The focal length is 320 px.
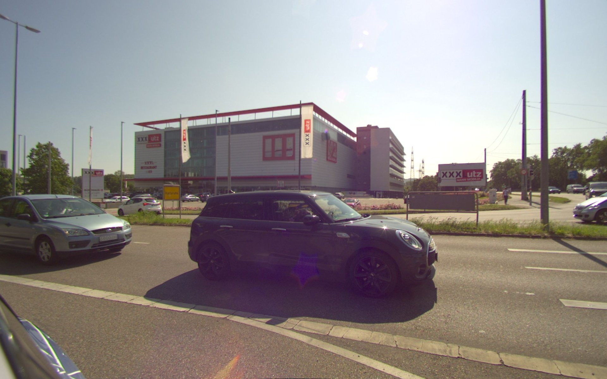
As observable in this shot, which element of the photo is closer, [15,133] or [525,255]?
[525,255]

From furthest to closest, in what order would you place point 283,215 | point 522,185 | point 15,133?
1. point 522,185
2. point 15,133
3. point 283,215

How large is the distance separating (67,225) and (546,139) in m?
12.4

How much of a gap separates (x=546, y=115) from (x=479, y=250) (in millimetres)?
4912

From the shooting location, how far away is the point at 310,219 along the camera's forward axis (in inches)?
195

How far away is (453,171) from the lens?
6048 centimetres

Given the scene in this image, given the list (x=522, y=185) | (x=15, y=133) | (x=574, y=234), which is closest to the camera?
(x=574, y=234)

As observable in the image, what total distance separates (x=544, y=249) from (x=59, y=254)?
34.3 ft

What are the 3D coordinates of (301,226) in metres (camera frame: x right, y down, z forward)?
(0.04, 0.55, 4.64)

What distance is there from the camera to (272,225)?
4.77m

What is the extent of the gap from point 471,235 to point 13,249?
11.4 meters

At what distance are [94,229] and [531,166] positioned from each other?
41033 millimetres

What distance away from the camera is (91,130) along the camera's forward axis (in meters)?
44.0

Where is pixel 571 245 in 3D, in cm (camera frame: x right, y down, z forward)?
(643, 130, 745)

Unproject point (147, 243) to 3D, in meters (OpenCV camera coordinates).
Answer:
(-4.53, 1.61, 9.48)

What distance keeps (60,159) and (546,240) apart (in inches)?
2473

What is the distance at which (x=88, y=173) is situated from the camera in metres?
45.5

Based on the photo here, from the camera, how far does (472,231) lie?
9.09 meters

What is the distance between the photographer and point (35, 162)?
4707cm

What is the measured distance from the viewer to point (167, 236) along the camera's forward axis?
10783 mm

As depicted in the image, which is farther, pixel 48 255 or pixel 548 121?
pixel 548 121

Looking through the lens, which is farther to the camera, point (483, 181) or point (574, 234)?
point (483, 181)

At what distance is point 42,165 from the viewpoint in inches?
1869
